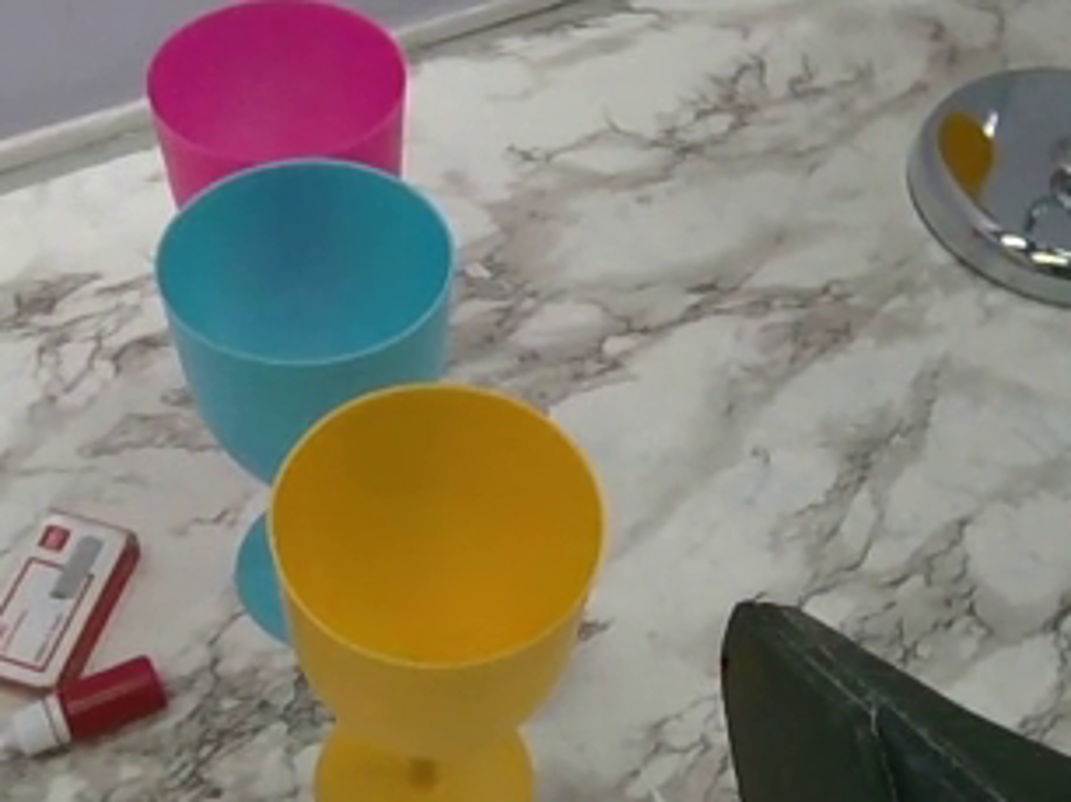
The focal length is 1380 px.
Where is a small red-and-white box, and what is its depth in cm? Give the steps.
Location: (61, 590)
Endpoints: (12, 685), (94, 522)
Size in the image = sqrt((94 - 12)**2 + (685 - 522)**2) = 182 px
Real size ~ 6.9 cm
Depth = focal length * real size / size in the image = 1380 * 6.9 / 182 = 52.3 cm
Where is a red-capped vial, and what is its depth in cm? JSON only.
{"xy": [92, 709], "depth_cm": 47.1}
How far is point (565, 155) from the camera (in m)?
0.659
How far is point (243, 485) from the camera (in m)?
0.546
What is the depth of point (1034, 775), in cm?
9.5
